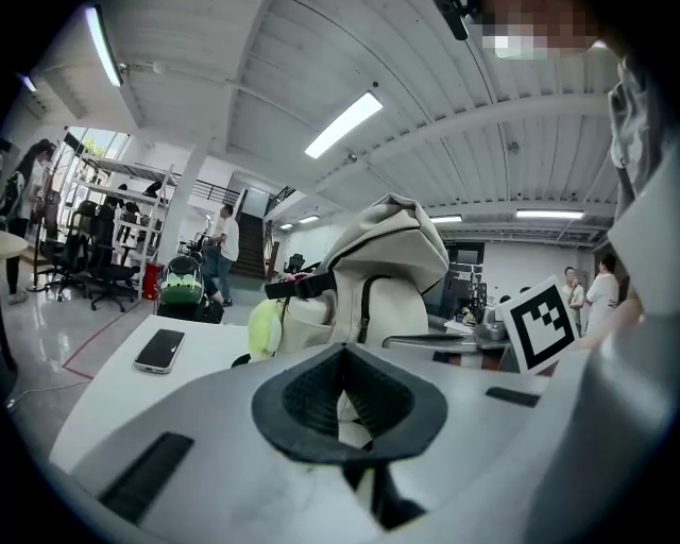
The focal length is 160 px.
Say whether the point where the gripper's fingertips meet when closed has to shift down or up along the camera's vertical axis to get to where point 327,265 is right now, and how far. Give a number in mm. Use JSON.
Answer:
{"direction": "up", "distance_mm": 58}

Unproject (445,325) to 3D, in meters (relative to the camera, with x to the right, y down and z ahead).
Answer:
(0.929, 0.514, 1.248)

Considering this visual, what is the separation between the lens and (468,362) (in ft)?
0.35

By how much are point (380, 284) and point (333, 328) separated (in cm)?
10.1

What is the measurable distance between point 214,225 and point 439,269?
7.20 m

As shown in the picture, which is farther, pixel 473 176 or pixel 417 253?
pixel 473 176

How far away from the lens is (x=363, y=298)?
228 millimetres

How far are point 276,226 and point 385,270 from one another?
6111 millimetres

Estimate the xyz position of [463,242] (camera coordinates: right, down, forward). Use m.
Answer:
(3.707, -0.781, 4.173)

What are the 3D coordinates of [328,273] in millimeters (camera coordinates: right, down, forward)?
(-19, 8, 234)

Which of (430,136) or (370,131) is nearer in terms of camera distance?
(430,136)

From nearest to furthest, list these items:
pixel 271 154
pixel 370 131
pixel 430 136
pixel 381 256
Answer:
pixel 381 256
pixel 430 136
pixel 370 131
pixel 271 154

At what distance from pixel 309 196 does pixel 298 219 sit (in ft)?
5.64

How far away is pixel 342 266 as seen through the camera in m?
0.24

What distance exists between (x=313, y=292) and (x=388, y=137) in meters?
2.38

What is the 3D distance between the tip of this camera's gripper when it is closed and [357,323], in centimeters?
11.4

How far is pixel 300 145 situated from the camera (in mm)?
2159

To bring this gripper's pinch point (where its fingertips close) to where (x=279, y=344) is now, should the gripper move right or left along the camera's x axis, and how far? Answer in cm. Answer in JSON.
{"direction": "left", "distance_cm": 10.1}

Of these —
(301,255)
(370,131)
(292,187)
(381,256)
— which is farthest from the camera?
(301,255)

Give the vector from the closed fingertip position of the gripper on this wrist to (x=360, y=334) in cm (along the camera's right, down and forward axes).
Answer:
(1.9, 4.0, 10.7)

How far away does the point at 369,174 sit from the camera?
267.0 centimetres

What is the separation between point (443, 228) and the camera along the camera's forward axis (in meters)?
4.05

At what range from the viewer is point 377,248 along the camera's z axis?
0.22m

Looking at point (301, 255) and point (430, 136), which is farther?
point (301, 255)

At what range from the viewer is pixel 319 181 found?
126.07 inches

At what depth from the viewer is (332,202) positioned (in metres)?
3.69

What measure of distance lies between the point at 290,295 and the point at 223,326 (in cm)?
38.5
